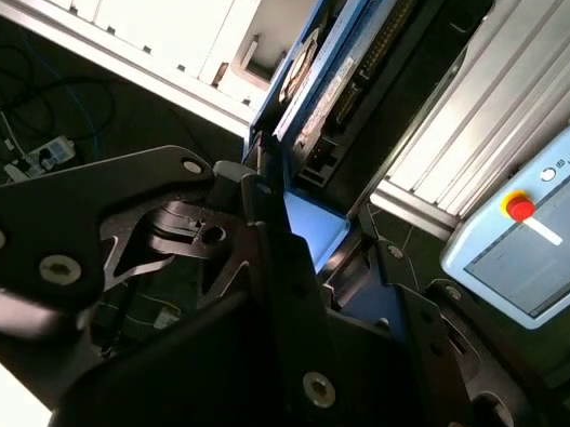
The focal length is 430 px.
The actual distance between the point at [490, 204] and the point at [15, 129] is close to 1.4 m.
Measured from the camera, the point at [15, 129] is 1.3 m away.
In camera coordinates, the point at [143, 311] has a depth of 1.7 m.
